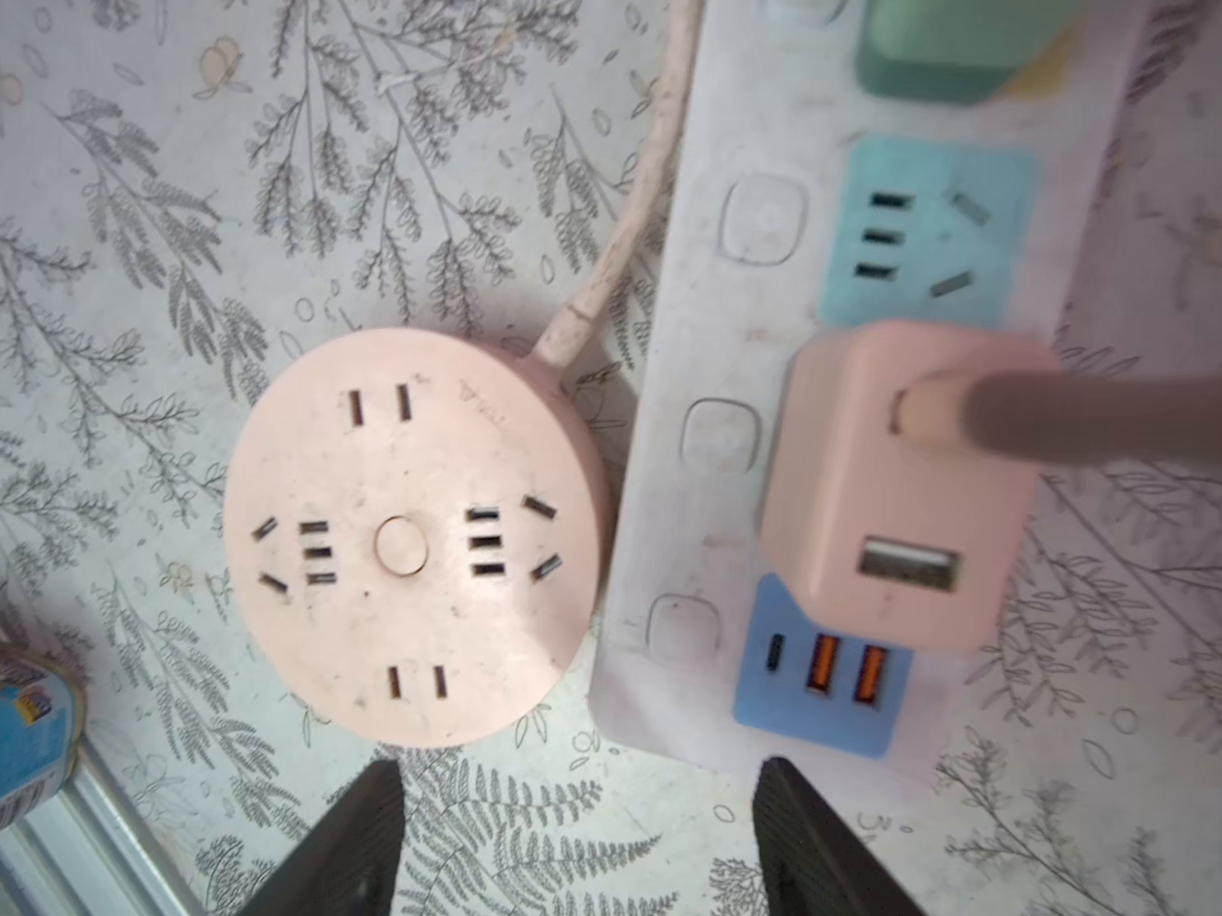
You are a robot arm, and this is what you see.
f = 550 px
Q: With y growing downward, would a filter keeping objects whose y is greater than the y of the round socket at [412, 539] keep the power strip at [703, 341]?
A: no
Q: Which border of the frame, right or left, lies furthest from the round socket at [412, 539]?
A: right
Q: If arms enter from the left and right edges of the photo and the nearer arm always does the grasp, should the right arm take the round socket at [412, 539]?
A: no
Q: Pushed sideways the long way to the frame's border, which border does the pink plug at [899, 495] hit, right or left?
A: left
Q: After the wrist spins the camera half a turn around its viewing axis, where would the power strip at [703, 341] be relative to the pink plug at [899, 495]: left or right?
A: right
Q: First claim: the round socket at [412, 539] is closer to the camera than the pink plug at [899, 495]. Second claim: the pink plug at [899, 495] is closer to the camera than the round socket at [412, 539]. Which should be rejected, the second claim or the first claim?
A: the first claim
